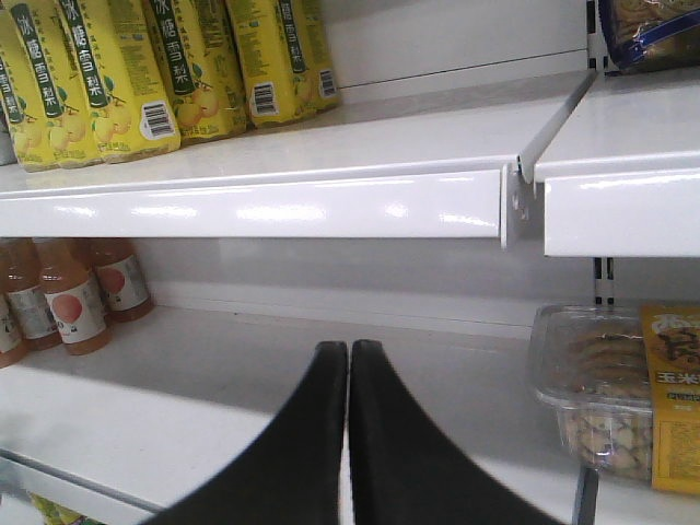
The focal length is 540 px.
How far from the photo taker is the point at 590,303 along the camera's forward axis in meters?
0.583

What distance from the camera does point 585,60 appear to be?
49.8cm

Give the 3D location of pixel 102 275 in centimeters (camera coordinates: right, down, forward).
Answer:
(-39.9, 4.6, 88.3)

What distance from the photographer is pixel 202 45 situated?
0.477 m

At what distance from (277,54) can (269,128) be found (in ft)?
0.229

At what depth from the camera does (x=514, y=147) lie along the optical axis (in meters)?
0.237

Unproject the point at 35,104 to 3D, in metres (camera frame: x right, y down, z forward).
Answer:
(-0.281, -0.129, 0.489)

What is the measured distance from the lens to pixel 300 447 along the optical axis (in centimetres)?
7.4

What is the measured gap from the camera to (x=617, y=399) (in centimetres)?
38.4

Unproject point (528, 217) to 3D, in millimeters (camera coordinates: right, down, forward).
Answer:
(77, -13, 225)

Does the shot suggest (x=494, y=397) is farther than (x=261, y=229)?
Yes

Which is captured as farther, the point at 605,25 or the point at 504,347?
the point at 504,347

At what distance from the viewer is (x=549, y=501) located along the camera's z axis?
1.378ft

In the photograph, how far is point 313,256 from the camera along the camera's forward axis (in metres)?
0.741

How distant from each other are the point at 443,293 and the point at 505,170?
1.509 feet

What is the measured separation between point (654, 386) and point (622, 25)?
0.258 meters

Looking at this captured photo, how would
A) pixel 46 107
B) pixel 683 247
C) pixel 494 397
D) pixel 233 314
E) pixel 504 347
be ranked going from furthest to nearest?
1. pixel 233 314
2. pixel 504 347
3. pixel 494 397
4. pixel 46 107
5. pixel 683 247

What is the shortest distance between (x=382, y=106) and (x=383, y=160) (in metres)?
0.280

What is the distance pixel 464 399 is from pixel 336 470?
20.51 inches

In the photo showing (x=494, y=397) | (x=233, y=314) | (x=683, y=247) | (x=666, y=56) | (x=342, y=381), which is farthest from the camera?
(x=233, y=314)

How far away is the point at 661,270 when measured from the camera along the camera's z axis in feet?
1.761

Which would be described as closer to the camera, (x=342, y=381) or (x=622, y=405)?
(x=342, y=381)

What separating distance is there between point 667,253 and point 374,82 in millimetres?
470
